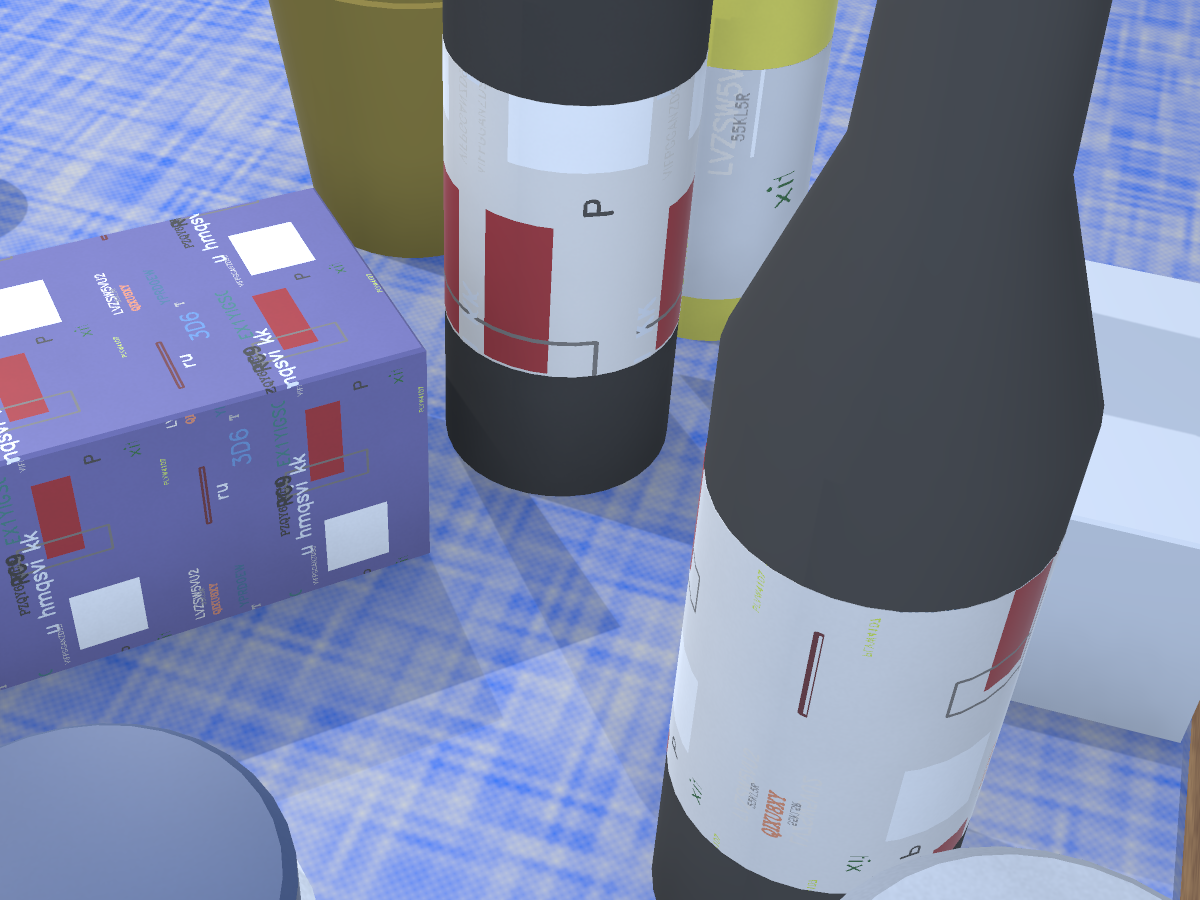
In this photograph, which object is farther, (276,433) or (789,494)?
(276,433)

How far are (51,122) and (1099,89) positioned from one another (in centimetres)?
36.4

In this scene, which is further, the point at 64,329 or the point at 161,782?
the point at 64,329

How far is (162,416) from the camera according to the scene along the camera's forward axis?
357 mm

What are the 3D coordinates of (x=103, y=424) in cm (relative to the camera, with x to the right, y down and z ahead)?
(-10.3, -0.5, 35.4)

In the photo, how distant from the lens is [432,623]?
40.6 cm

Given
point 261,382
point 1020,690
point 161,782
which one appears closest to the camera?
point 161,782

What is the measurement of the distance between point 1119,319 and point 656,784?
0.516ft

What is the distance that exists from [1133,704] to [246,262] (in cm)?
22.8

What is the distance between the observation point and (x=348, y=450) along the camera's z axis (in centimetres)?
38.7

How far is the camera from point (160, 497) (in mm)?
370

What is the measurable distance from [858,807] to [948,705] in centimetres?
2.8

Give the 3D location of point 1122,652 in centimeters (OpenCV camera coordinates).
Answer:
(11.6, 4.5, 37.8)

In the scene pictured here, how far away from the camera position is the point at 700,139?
44.9 centimetres

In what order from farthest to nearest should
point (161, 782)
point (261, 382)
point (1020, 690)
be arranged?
point (1020, 690), point (261, 382), point (161, 782)

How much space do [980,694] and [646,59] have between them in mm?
156

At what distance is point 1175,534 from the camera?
35.5 cm

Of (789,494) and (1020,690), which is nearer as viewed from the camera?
(789,494)

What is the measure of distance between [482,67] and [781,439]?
0.495ft

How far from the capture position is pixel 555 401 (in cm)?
41.9

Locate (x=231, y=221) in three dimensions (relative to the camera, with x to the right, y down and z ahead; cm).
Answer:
(-8.9, -5.5, 41.1)

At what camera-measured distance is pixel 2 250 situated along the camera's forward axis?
506 millimetres

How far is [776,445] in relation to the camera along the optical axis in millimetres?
251
